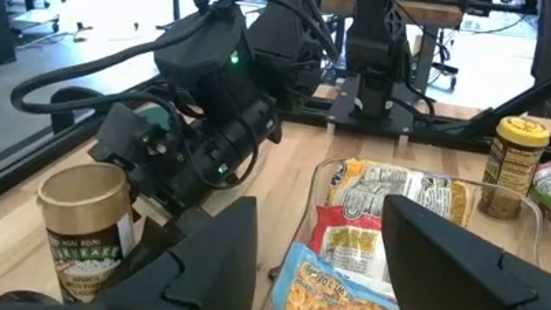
In this frame rotated by 180 degrees, is the yellow-lidded jar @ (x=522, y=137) to the left or right of the cup? left
After a vertical flip of this frame, where would the cup appear: left or right? left
Scanning the photo from top to bottom, do you reach the cup after the yellow-lidded jar? yes
In a right-to-left scan of the image, is the yellow-lidded jar met after or before the midpoint? before
Suppose a cable pulls the yellow-lidded jar and the cup toward the lens at the same speed. Does the cup arrive first? yes
If this scene were split into depth-ordered layers for compositing, would the layer for the yellow-lidded jar sit below the layer for the cup? yes
